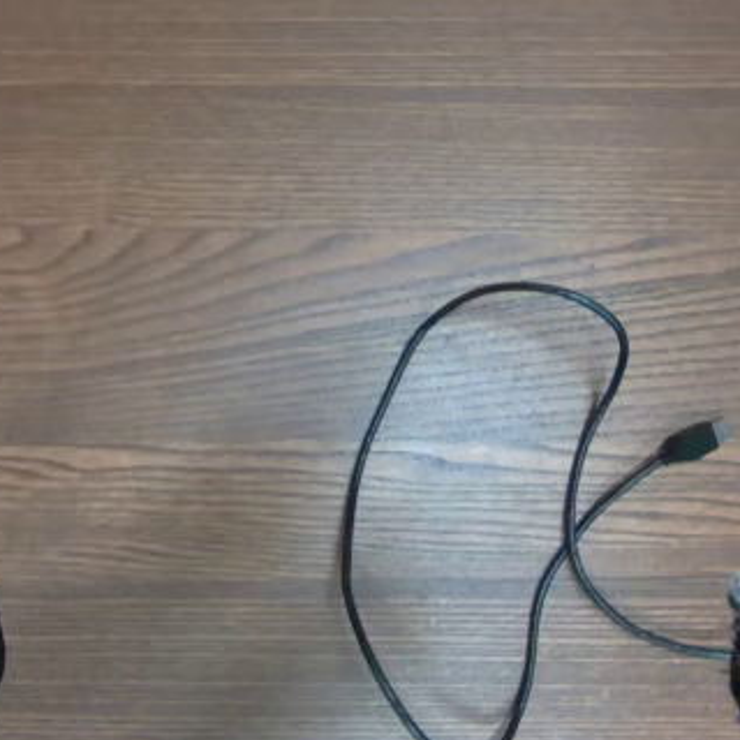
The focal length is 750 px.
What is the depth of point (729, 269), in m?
0.439
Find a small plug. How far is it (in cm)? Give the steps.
Location: (699, 438)
Opposite edges: (661, 459), (727, 425)
Apparent size = √((727 − 661)² + (459 − 425)²) = 74 px
Actual size ≈ 4.2 cm
Distance from the camera = focal length × actual size ÷ apparent size = 750 × 4.2 ÷ 74 = 42.6 cm
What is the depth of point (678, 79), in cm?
45.9
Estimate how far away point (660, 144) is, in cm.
45.0
